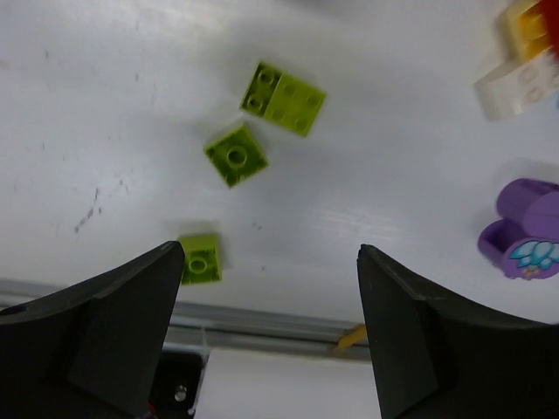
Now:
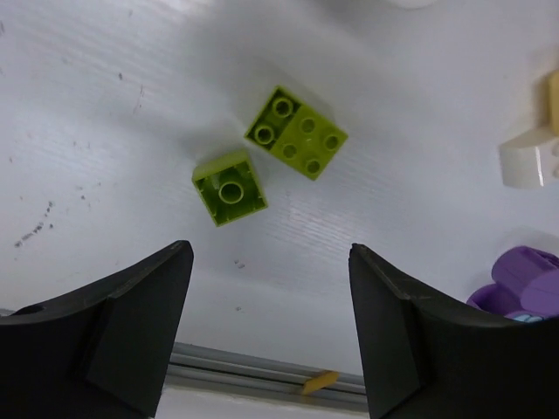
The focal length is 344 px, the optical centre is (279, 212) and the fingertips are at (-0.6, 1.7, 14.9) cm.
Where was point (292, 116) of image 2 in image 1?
[275, 85]
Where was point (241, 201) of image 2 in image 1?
[246, 163]
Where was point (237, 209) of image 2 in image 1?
[244, 171]
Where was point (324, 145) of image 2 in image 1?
[307, 104]
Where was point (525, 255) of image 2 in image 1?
[525, 186]
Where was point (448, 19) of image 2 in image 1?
out of view
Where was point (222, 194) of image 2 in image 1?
[229, 160]
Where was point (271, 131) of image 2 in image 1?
[260, 100]
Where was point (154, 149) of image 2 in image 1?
[171, 132]
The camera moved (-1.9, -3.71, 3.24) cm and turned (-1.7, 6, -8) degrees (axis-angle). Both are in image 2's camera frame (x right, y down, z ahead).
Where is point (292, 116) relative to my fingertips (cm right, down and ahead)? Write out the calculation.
Match in image 1: (275, 85)
Lens distortion: small
Corrected for the turn = (275, 85) rotated by (1.7, -6, 8) degrees = (257, 71)
Disparity in y = 71 − 116 = -45 px
Pixels from centre = 71 − 212 = -141 px
Depth = (focal length × move down − pixels from centre × move ahead) / disparity = (344 × (-3.71) − (-141) × 3.24) / (-45) = (-1276.24 − (-456.84)) / (-45) = -819.4 / (-45) = 18.2 cm
Right of the camera = (x − centre x) × depth / focal length = (292 − 279) × 18.2 / 344 = 0.7 cm
Down from the camera = (y − centre y) × depth / focal length = (116 − 212) × 18.2 / 344 = -5.1 cm
Offset = (right, down, depth) − fingertips = (0.7, -5.1, 18.2) − (-0.6, 1.7, 14.9) = (1.3, -6.8, 3.3) cm
If I closed now, would that point be between the fingertips? no
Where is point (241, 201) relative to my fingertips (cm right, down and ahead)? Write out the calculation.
Match in image 1: (246, 163)
Lens distortion: small
Corrected for the turn = (246, 163) rotated by (1.7, -6, 8) degrees = (217, 145)
Disparity in y = 145 − 201 = -56 px
Pixels from centre = 145 − 212 = -67 px
Depth = (focal length × move down − pixels from centre × move ahead) / disparity = (344 × (-3.71) − (-67) × 3.24) / (-56) = (-1276.24 − (-217.08)) / (-56) = -1059.16 / (-56) = 18.9 cm
Right of the camera = (x − centre x) × depth / focal length = (241 − 279) × 18.9 / 344 = -2.1 cm
Down from the camera = (y − centre y) × depth / focal length = (201 − 212) × 18.9 / 344 = -0.6 cm
Offset = (right, down, depth) − fingertips = (-2.1, -0.6, 18.9) − (-0.6, 1.7, 14.9) = (-1.5, -2.3, 4.0) cm
If I closed now, would that point be between the fingertips? no
